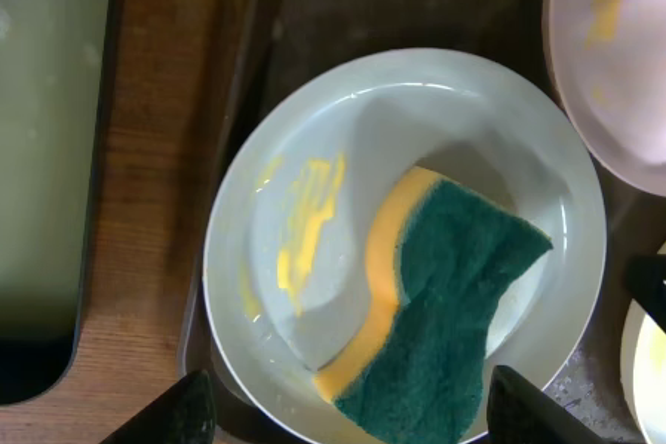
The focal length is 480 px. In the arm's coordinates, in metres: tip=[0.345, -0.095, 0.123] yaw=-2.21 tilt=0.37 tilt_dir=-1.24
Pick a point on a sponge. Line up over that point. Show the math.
Sponge: pixel (450, 250)
Going straight down, the gripper lands at: (291, 253)
Offset right in the picture ≈ 0.062 m
Offset up in the picture ≈ 0.007 m
Picture right, in the arm's axes = (cos(yaw), sin(yaw)) = (cos(-2.21), sin(-2.21)) = (-0.597, -0.803)
Picture up, in the arm's axes = (-sin(yaw), cos(yaw)) = (0.803, -0.597)
Move = offset right * picture right + offset up * picture up = 0.062 * (-0.597, -0.803) + 0.007 * (0.803, -0.597) = (-0.031, -0.054) m
New position = tip + move = (0.345, -0.095) + (-0.031, -0.054) = (0.314, -0.149) m
Distance to move = sqrt((-0.031)^2 + (-0.054)^2) = 0.062 m
Lined up already (within 0.02 m)? 0.062 >= 0.02, so no
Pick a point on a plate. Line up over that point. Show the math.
Plate: pixel (433, 109)
Going straight down, the gripper lands at: (291, 253)
Offset right in the picture ≈ 0.065 m
Offset up in the picture ≈ 0.066 m
Picture right, in the arm's axes = (cos(yaw), sin(yaw)) = (cos(-2.21), sin(-2.21)) = (-0.597, -0.803)
Picture up, in the arm's axes = (-sin(yaw), cos(yaw)) = (0.803, -0.597)
Move = offset right * picture right + offset up * picture up = 0.065 * (-0.597, -0.803) + 0.066 * (0.803, -0.597) = (0.014, -0.092) m
New position = tip + move = (0.345, -0.095) + (0.014, -0.092) = (0.359, -0.187) m
Distance to move = sqrt(0.014^2 + (-0.092)^2) = 0.093 m
Lined up already (within 0.02 m)? 0.093 >= 0.02, so no
